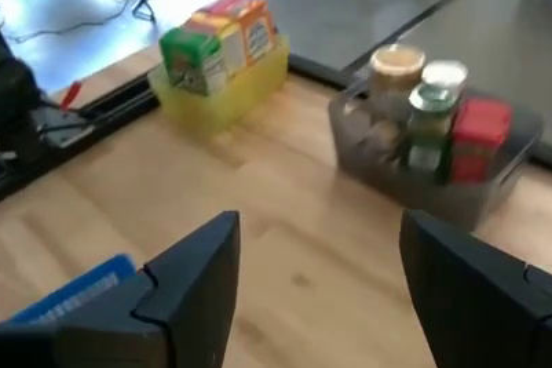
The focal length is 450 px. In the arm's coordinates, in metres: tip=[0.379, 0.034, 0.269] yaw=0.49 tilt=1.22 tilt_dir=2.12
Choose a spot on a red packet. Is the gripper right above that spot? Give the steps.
Red packet: at (482, 131)
Spot straight below the gripper: below the image
Gap right in the image ≈ 0.145 m
Gap up in the image ≈ 0.274 m
Image right, in the arm's axes = (cos(yaw), sin(yaw)) = (cos(0.49), sin(0.49)) = (0.882, 0.471)
Image up, in the arm's axes = (-sin(yaw), cos(yaw)) = (-0.471, 0.882)
Move = gap right × image right + gap up × image up = 0.145 × (0.882, 0.471) + 0.274 × (-0.471, 0.882) = (-0.001, 0.310) m
New position = tip + move = (0.379, 0.034) + (-0.001, 0.310) = (0.378, 0.344) m
Distance to move = √((-0.001)² + 0.310²) = 0.310 m
Lined up (within 0.02 m)? 0.310 ≥ 0.02, so no
